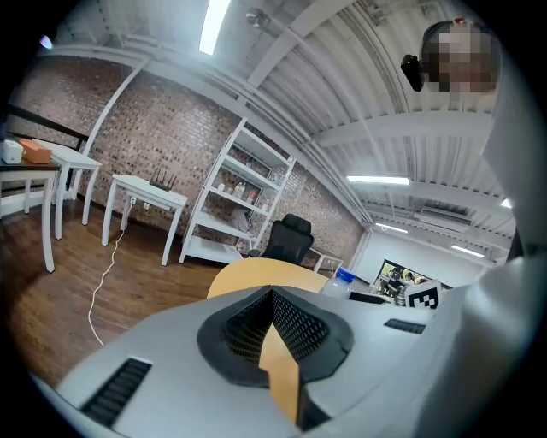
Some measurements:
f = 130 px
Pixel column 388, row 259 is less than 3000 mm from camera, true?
nope
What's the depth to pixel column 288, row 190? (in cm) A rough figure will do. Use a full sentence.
Pixel column 288, row 190 lies at roughly 283 cm from the camera.
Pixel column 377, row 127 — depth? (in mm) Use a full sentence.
The estimated depth of pixel column 377, row 127 from the camera is 1323 mm.
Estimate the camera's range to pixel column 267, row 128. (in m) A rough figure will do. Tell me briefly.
Pixel column 267, row 128 is at a depth of 2.28 m.
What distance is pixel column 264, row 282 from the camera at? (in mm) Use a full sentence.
Looking through the camera, pixel column 264, row 282 is about 544 mm away.
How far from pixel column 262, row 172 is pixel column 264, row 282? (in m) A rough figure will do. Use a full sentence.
A straight line from pixel column 264, row 282 to pixel column 262, row 172 would be 2.22 m long.
